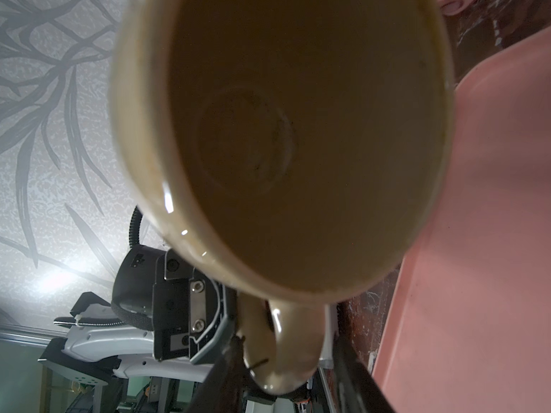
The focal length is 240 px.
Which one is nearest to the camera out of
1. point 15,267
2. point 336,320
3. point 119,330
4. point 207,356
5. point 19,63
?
point 207,356

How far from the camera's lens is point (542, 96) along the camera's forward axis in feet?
0.50

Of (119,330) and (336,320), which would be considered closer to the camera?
(119,330)

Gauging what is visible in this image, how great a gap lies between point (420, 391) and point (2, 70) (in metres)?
1.07

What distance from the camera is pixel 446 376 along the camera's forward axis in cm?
18.0

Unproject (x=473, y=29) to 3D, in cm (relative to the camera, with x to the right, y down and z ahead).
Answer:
(19.3, -16.1, 22.9)

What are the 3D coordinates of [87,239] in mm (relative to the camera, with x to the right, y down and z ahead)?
(-551, 90, 730)

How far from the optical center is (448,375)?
17.9cm

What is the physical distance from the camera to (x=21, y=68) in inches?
26.01

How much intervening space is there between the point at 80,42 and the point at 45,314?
742 mm

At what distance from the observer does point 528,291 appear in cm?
13.8

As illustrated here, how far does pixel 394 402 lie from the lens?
23.0 cm

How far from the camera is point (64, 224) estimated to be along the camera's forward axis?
721 millimetres

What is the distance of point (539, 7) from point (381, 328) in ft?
0.99

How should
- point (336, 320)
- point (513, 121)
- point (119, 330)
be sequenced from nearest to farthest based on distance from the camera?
1. point (513, 121)
2. point (119, 330)
3. point (336, 320)

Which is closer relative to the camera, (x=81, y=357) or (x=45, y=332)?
(x=81, y=357)

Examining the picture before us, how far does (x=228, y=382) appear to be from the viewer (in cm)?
7.1

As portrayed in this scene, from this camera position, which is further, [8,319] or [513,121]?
[8,319]

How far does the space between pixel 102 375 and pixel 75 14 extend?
0.80m

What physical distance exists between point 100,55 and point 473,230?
881 millimetres

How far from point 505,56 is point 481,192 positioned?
0.10m

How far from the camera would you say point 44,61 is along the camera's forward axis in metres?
0.66

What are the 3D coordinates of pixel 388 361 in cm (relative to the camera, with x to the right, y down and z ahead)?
(12.0, 15.4, 24.8)
